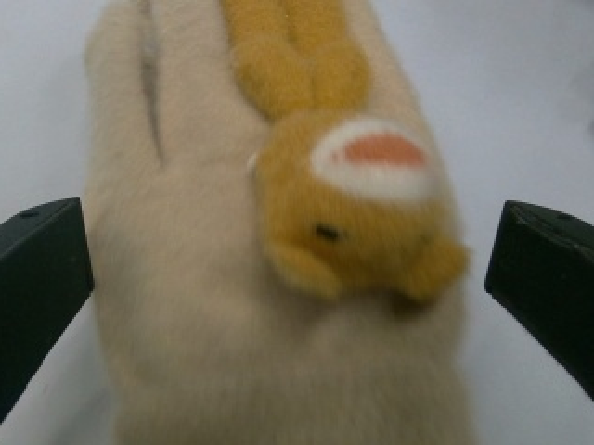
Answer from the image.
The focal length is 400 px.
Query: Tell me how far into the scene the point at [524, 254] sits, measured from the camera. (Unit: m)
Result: About 0.074 metres.
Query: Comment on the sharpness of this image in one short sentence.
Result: The image is soft and blurry, with little fine detail visible.
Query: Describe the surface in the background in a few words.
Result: A plain, pale grey-white surface
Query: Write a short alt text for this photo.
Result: A fuzzy beige glove with a golden-brown plush animal on it lies between two dark gripper fingers.
